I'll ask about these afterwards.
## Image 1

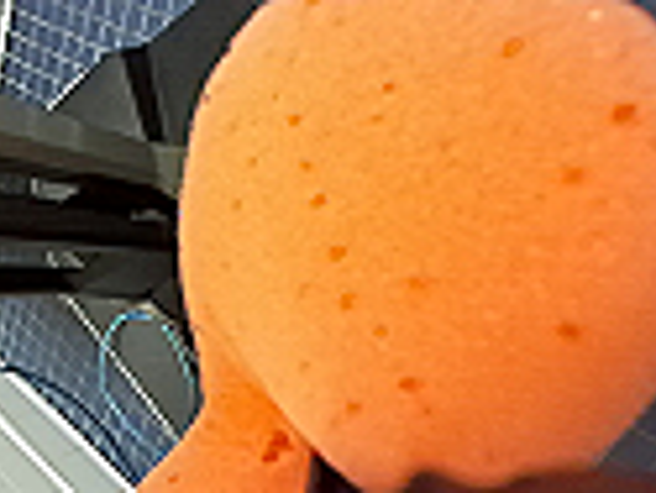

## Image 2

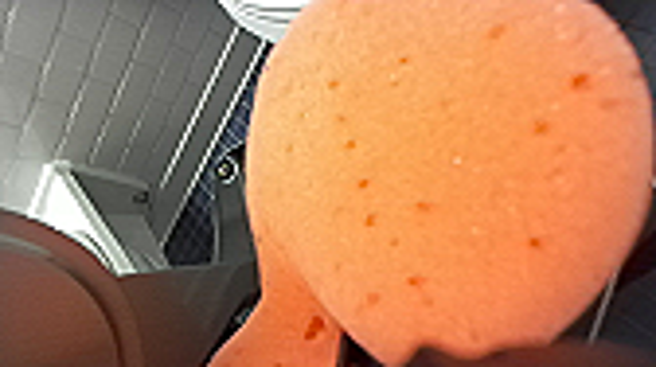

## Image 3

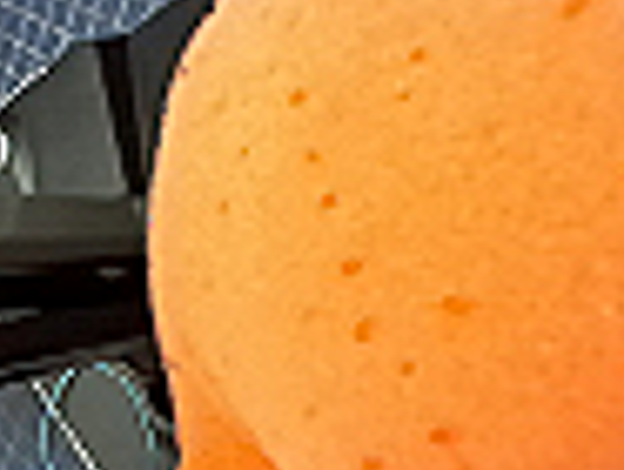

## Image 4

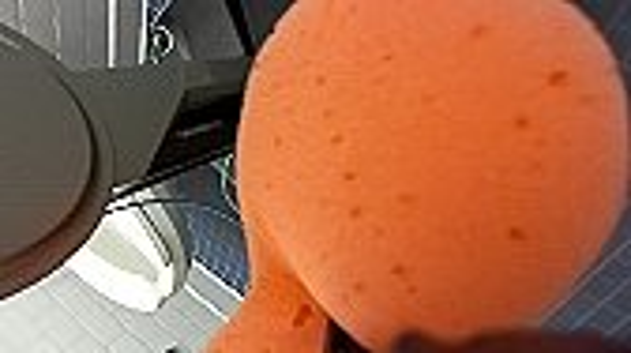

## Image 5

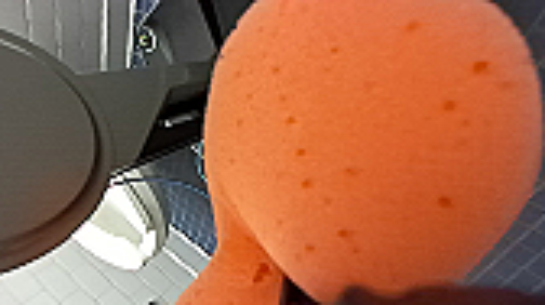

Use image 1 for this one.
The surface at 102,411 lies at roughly 96 cm from the camera.
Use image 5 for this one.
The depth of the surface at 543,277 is 69 cm.
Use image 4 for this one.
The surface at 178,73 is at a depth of 25 cm.
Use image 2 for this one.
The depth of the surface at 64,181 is 96 cm.
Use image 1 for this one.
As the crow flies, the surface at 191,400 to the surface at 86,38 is 82 cm.
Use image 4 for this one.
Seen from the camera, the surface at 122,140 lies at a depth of 21 cm.
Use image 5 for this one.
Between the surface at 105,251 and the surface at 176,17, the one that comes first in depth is the surface at 176,17.
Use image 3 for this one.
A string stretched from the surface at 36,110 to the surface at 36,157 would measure 5 cm.
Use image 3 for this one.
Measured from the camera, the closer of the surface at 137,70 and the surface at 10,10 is the surface at 137,70.
